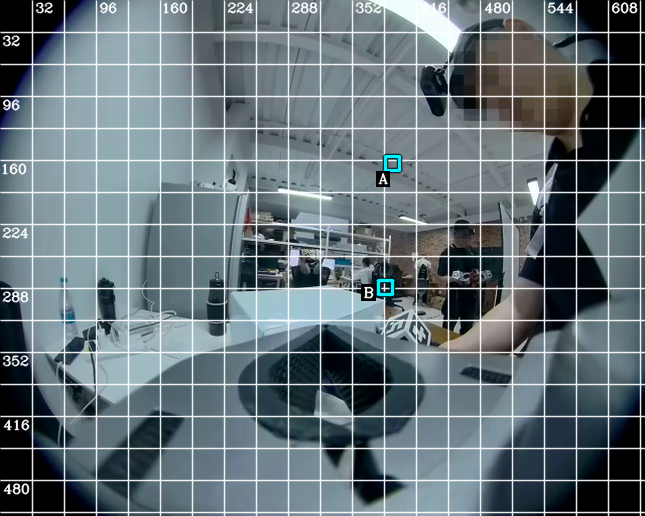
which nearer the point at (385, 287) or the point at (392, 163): the point at (385, 287)
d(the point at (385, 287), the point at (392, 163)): 2.16 meters
